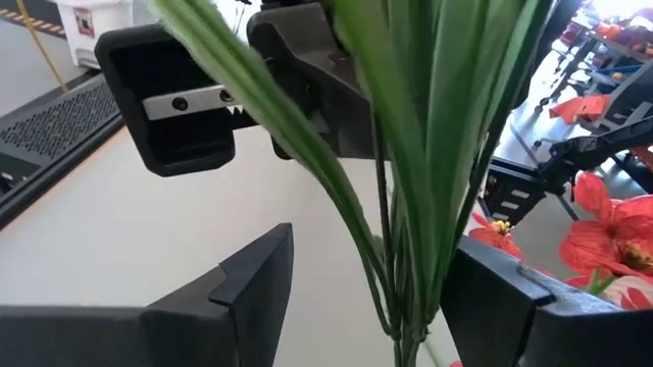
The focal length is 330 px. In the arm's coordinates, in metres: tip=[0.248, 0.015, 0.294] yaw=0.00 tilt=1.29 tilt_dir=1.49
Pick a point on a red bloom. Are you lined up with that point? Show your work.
Red bloom: pixel (608, 243)
Spot straight below the gripper: below the image
Error right in the image ≈ 0.071 m
Error up in the image ≈ -0.006 m, ignoring height (the point only appears above the landing spot because of the viewpoint)
Image right, in the arm's axes = (cos(yaw), sin(yaw)) = (cos(0.00), sin(0.00)) = (1.000, 0.000)
Image up, in the arm's axes = (-sin(yaw), cos(yaw)) = (0.000, 1.000)
Move = error right * image right + error up * image up = 0.071 * (1.000, 0.000) + (-0.006) * (0.000, 1.000) = (0.071, -0.006) m
Goal = tip + move = (0.248, 0.015) + (0.071, -0.006) = (0.319, 0.009) m
Distance to move = sqrt(0.071^2 + (-0.006)^2) = 0.071 m
Lined up (within 0.02 m)? 0.071 >= 0.02, so no
